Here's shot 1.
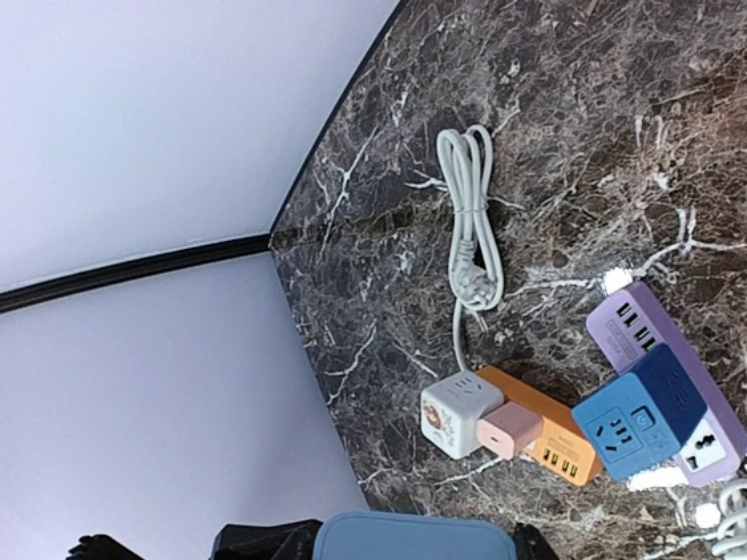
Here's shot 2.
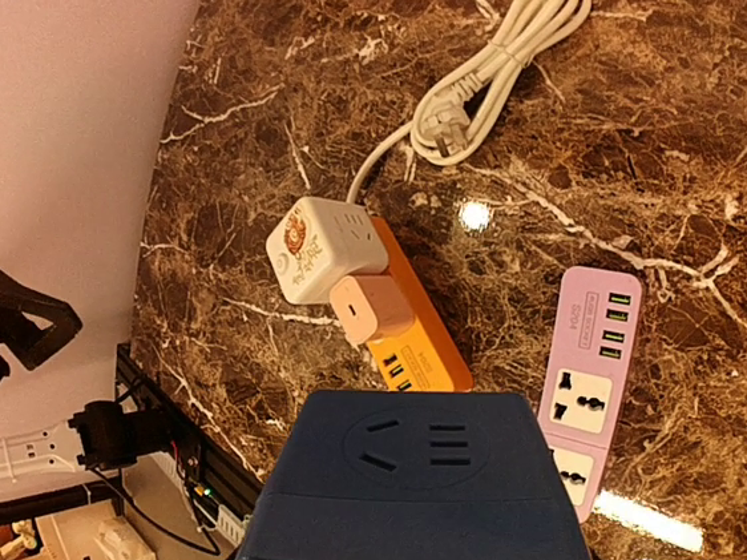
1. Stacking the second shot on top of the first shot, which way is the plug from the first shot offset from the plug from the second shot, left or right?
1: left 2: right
2
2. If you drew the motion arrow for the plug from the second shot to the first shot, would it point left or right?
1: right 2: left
1
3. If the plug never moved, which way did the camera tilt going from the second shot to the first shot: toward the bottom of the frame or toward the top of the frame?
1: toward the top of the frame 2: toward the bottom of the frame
1
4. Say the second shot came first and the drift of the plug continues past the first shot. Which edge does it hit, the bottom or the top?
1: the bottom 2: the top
1
